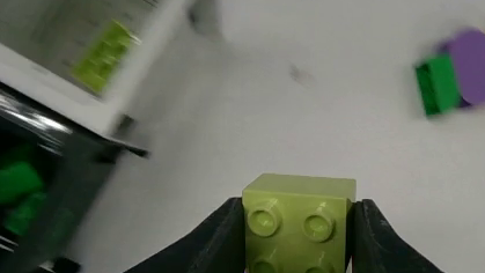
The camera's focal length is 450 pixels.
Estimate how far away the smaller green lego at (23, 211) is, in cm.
29.4
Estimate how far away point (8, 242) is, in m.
0.302
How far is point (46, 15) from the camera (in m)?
0.276
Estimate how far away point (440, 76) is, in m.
0.354
